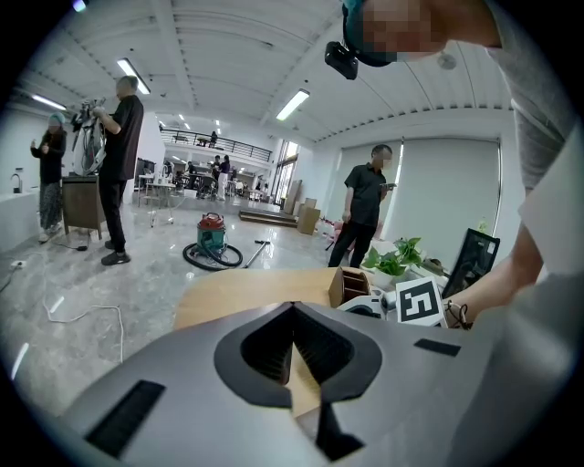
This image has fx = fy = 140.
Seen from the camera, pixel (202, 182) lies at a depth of 338 centimetres.
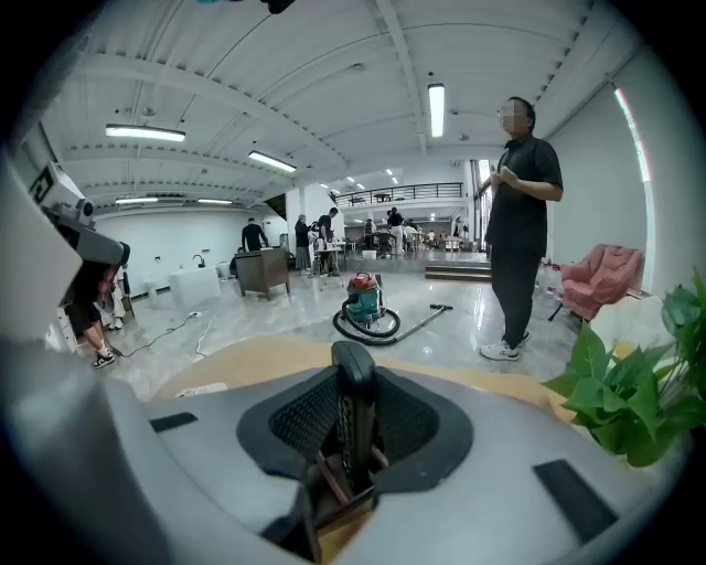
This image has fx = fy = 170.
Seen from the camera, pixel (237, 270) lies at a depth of 247 centimetres.
